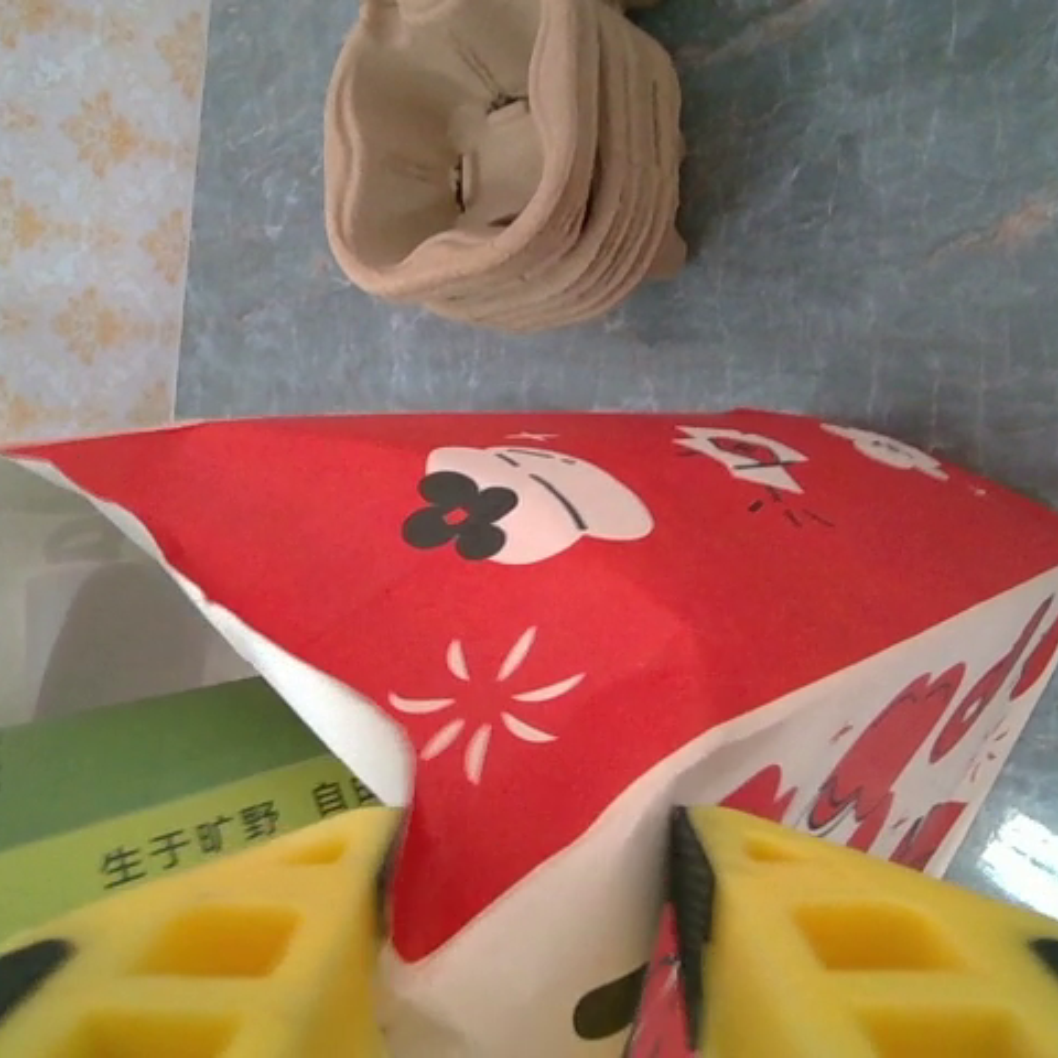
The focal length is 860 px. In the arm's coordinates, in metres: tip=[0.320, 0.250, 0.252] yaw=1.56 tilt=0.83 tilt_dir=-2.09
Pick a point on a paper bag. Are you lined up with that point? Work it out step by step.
Paper bag: pixel (558, 627)
Going straight down, the gripper lands at: (548, 845)
Offset right in the picture ≈ -0.009 m
Offset up in the picture ≈ 0.022 m
Picture right, in the arm's axes = (cos(yaw), sin(yaw)) = (cos(1.56), sin(1.56)) = (0.011, 1.000)
Picture up, in the arm's axes = (-sin(yaw), cos(yaw)) = (-1.000, 0.011)
Move = offset right × picture right + offset up × picture up = -0.009 × (0.011, 1.000) + 0.022 × (-1.000, 0.011) = (-0.022, -0.009) m
Goal = tip + move = (0.320, 0.250) + (-0.022, -0.009) = (0.298, 0.241) m
Distance to move = √((-0.022)² + (-0.009)²) = 0.024 m
Lined up (within 0.02 m)? 0.024 ≥ 0.02, so no
